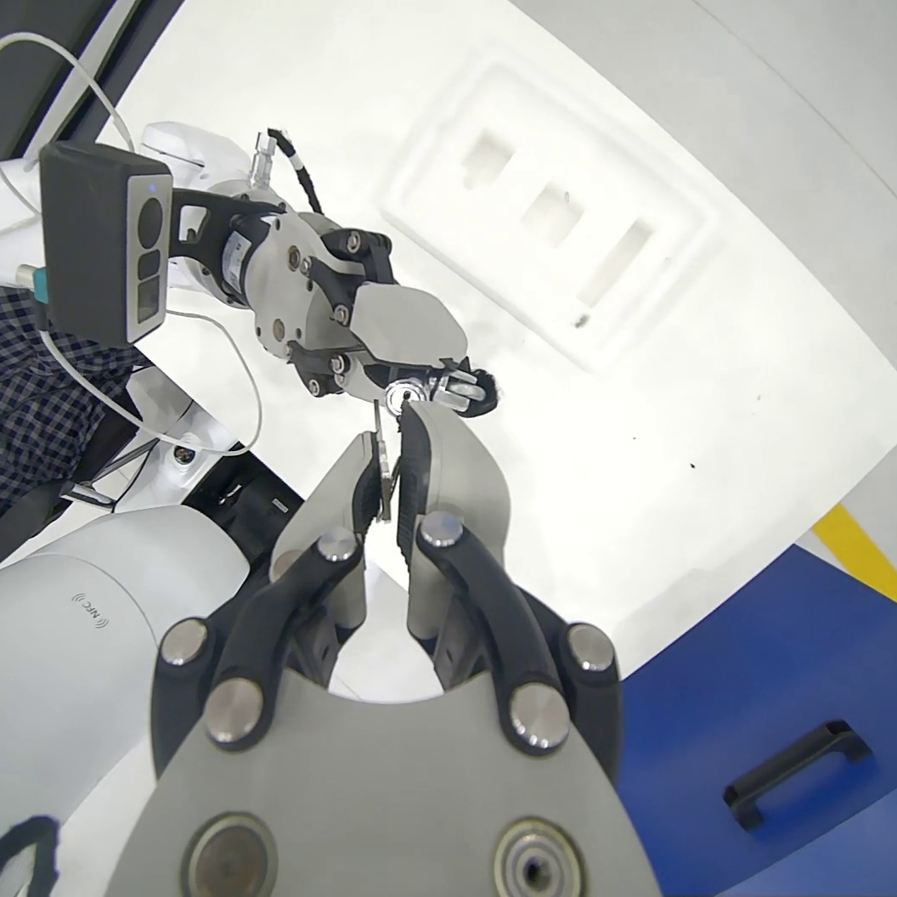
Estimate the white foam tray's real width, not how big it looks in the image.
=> 22.7 centimeters
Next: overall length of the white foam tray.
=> 33.9 centimeters
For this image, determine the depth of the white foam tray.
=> 39.8 centimeters
